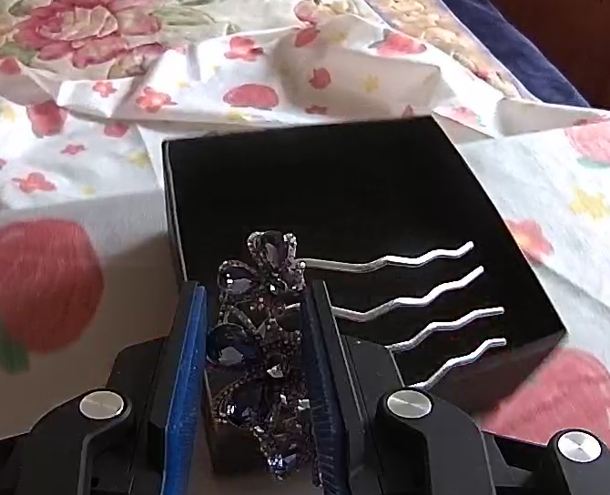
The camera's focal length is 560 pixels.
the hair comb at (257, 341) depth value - 0.127 m
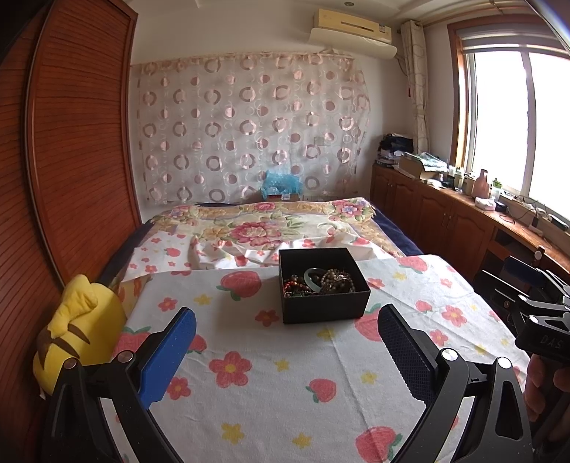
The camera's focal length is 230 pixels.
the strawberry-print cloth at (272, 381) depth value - 0.233 m
